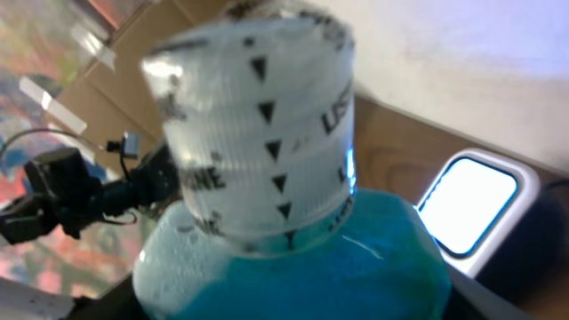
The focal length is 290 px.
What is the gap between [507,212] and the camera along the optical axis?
216 millimetres

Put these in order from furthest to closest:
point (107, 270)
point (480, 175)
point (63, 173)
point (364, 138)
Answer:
point (107, 270) > point (364, 138) > point (63, 173) > point (480, 175)

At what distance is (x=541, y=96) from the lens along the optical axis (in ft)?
0.80

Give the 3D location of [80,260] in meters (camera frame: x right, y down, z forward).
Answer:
(-0.844, 0.424, 1.197)

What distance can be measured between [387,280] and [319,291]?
0.048ft

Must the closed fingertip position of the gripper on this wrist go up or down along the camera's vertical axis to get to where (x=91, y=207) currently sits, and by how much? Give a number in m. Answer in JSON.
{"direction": "down", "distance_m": 0.041}

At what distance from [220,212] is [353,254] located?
32 millimetres

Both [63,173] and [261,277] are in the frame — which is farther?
[63,173]

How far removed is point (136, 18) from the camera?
904 millimetres

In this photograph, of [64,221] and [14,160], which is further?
[14,160]

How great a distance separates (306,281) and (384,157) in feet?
1.60

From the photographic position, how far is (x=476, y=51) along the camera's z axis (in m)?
0.27

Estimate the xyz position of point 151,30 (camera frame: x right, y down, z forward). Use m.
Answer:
(-0.417, -0.410, 0.916)

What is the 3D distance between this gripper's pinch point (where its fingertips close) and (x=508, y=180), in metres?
0.22

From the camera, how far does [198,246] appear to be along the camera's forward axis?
0.224ft

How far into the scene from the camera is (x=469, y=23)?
25.3 cm

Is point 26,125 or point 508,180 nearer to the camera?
point 508,180

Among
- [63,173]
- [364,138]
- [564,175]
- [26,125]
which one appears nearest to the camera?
[564,175]

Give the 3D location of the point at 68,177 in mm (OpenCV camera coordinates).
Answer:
(-312, 27, 417)

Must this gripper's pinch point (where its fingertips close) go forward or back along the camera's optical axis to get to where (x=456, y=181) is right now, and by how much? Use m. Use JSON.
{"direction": "forward", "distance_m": 0.173}

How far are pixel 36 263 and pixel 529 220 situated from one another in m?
1.58

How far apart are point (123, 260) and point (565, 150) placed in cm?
141.2

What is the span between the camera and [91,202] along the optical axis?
1.458 feet

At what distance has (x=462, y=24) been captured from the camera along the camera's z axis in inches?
10.28

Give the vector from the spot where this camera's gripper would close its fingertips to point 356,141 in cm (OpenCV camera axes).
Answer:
(16.2, -7.2, 53.6)

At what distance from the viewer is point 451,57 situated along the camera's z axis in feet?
1.03

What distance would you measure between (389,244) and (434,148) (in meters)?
0.43
